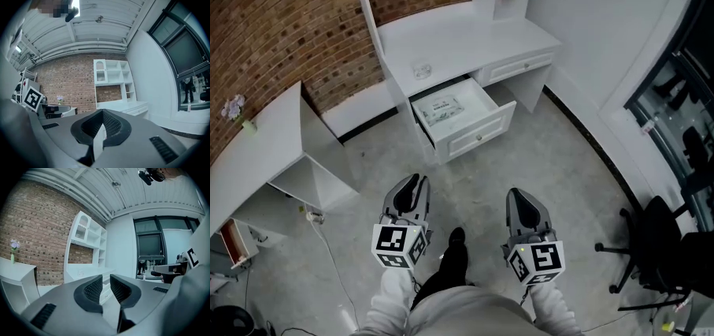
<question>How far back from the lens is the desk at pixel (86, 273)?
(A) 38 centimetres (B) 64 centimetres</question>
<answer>B</answer>
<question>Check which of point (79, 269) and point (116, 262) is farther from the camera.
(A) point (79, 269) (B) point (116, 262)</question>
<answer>B</answer>
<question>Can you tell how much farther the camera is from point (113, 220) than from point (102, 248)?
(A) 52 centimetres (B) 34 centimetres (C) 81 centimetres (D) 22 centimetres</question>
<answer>A</answer>
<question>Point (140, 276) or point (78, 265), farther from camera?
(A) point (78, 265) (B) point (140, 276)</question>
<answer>B</answer>
